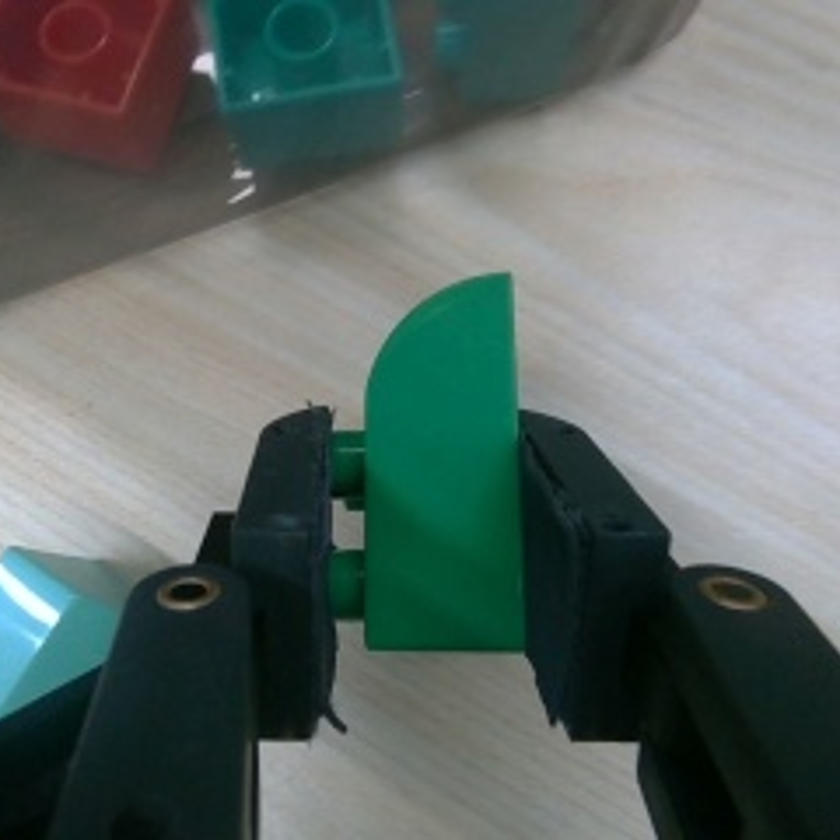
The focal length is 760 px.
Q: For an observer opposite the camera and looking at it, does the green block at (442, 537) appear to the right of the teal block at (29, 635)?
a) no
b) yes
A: a
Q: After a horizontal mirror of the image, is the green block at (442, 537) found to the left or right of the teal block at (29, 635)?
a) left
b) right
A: a
